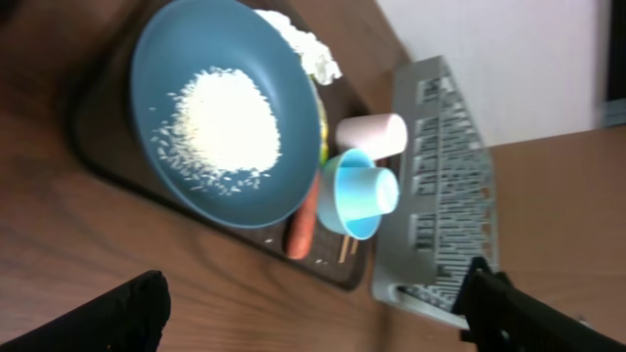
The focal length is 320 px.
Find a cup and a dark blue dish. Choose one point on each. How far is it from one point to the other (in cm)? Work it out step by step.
Cup: pixel (375, 133), depth ≈ 44.1 cm
Dark blue dish: pixel (202, 33), depth ≈ 29.5 cm
Gap in the image plane ≈ 20.2 cm
Depth gap = 44.1 − 29.5 = 14.6 cm
Distance = √(gap in the image plane² + depth gap²) = √(20.2² + 14.6²) = 24.9 cm
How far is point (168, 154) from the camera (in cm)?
26.2
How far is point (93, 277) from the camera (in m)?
0.214
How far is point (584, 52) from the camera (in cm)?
70.5
